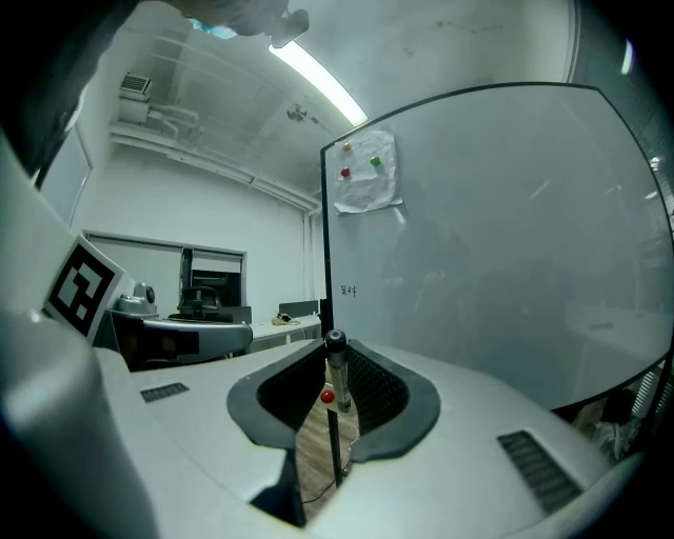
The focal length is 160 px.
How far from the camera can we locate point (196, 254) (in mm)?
1671

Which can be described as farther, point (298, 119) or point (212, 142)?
point (212, 142)

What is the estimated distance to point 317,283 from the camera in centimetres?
285.2

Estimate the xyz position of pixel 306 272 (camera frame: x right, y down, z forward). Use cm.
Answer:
(-53.7, 9.9, 280.2)

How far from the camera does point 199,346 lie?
10.0 cm

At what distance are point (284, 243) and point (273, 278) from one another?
61.9 centimetres

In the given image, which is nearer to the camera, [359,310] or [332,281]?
[359,310]

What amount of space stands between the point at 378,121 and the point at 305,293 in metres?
2.60

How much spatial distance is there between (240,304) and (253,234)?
1.05 metres

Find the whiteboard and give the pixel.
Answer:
(494, 241)

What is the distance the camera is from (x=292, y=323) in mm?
1963

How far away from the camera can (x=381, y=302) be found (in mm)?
374

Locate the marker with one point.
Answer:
(337, 371)

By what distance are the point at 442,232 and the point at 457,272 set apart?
3.58 inches

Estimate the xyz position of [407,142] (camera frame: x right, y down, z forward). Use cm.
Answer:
(19.2, -34.1, 35.4)

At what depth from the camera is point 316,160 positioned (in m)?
2.59

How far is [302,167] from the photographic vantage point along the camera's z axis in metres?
2.69

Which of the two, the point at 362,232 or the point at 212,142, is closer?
the point at 362,232

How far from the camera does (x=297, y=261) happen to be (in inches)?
106.81
